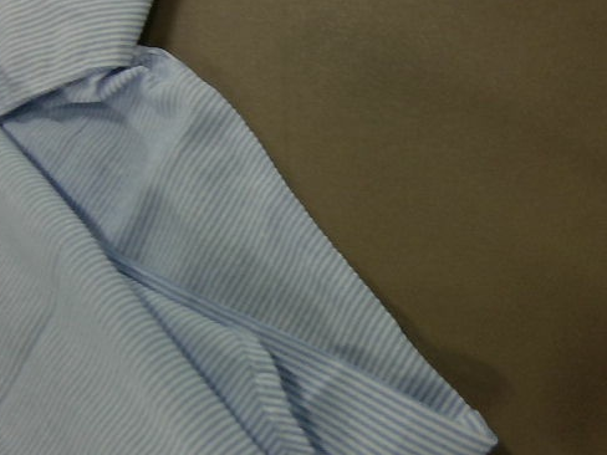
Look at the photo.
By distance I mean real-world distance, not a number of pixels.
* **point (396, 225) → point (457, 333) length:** 39 millimetres
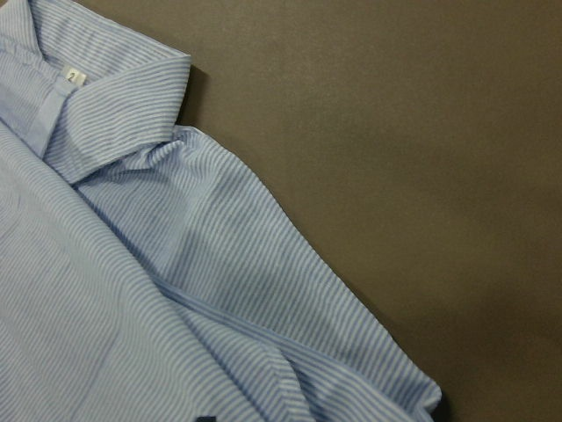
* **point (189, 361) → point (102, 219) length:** 97 millimetres
